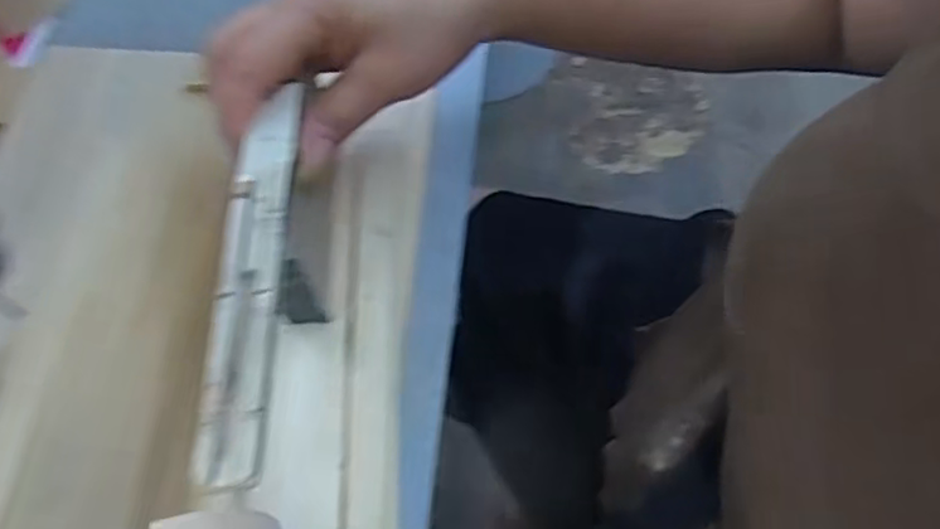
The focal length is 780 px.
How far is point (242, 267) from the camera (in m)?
0.259
